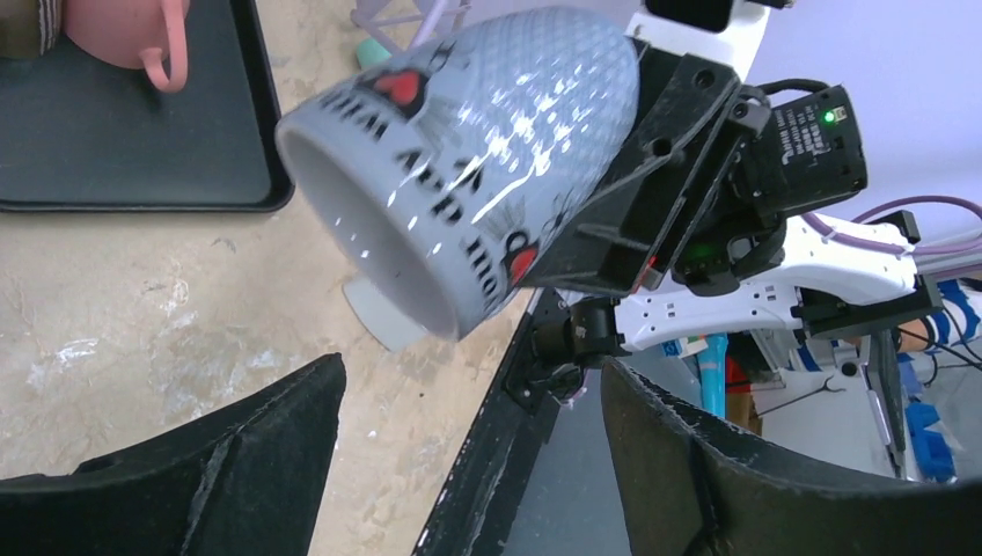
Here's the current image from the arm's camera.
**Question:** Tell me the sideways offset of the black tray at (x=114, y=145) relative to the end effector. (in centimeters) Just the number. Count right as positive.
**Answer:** -30.4

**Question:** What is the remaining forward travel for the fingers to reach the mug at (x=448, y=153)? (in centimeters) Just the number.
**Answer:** 0.8

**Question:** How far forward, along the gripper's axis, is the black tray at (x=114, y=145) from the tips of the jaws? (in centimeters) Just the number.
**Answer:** 27.0

